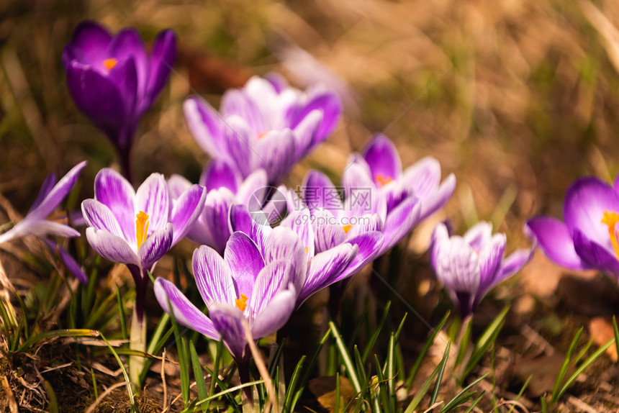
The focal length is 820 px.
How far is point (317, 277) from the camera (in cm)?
29.4
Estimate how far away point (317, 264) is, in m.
0.291
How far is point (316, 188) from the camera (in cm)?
33.6
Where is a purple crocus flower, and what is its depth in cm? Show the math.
Position in the image: (116, 78)
Edges: (103, 27), (126, 174)
Span in pixels = √((126 - 103)² + (174 - 27)²) = 149 px
Physical span ≈ 6.5 cm
Distance from the camera = focal length × physical span / span in pixels = 820 × 6.5 / 149 = 35.8 cm
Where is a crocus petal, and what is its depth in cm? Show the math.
Position in the image: (160, 65)
Edges: (142, 111), (170, 30)
Span in pixels = √((170 - 142)² + (111 - 30)²) = 86 px
Physical span ≈ 3.8 cm
Distance from the camera = focal length × physical span / span in pixels = 820 × 3.8 / 86 = 36.2 cm
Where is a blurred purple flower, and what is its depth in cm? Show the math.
Position in the image: (264, 126)
Edges: (192, 133), (339, 119)
Span in pixels = √((339 - 192)² + (133 - 119)²) = 148 px
Physical span ≈ 6.6 cm
Distance from the camera = focal length × physical span / span in pixels = 820 × 6.6 / 148 = 36.6 cm
